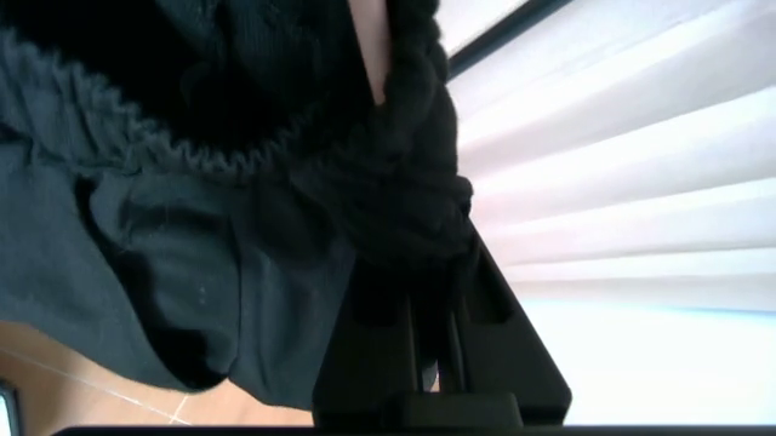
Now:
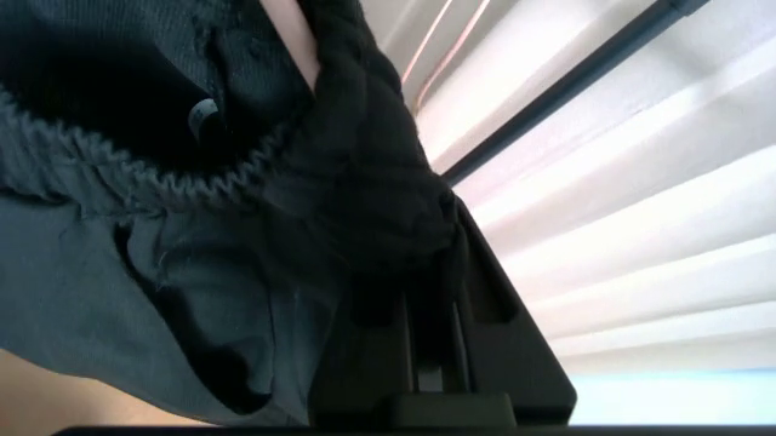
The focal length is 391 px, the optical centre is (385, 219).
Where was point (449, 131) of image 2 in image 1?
[457, 21]
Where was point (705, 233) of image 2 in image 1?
[703, 170]
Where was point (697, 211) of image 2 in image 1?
[703, 145]
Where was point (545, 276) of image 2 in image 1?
[529, 199]
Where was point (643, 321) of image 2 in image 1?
[615, 255]
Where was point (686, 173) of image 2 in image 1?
[705, 101]
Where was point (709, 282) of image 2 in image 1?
[691, 223]
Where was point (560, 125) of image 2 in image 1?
[583, 26]
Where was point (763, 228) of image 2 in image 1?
[764, 171]
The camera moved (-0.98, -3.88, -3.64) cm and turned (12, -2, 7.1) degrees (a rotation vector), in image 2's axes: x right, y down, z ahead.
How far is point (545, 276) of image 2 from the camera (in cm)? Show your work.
Same point in image 1: (529, 199)
Lens distortion: small
Without the rotation = (529, 199) rotated by (-12, 2, -7.1) degrees = (547, 262)
Disparity in y = 262 - 276 = -14 px
Pixels from centre = 262 - 219 = 43 px
Depth = (focal length * move down - pixels from centre * move ahead) / disparity = (391 * (-3.88) - 43 * (-3.64)) / (-14) = (-1517.08 - (-156.52)) / (-14) = -1360.56 / (-14) = 97.2 cm
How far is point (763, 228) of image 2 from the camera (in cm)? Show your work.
Same point in image 1: (764, 171)
Lens distortion: too large to triangulate
Depth ~ 63.2 cm
